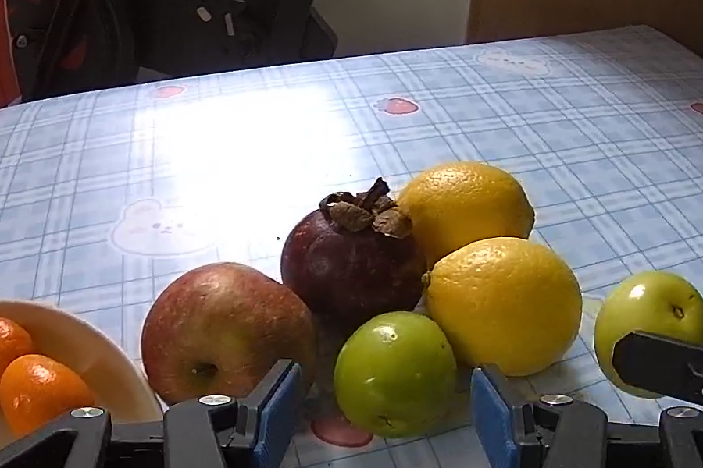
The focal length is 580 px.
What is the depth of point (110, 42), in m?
1.03
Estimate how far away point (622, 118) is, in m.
0.42
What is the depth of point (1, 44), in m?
0.91
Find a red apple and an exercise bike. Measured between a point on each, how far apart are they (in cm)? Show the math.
Red apple: at (219, 325), depth: about 18.6 cm
Exercise bike: at (84, 26), depth: about 100.7 cm
Difference in the image plane: about 70.7 cm
Depth difference = 100.7 - 18.6 = 82.1 cm
Straight-line distance = sqrt(difference in the image plane^2 + depth difference^2) = sqrt(70.7^2 + 82.1^2) = 108.3 cm
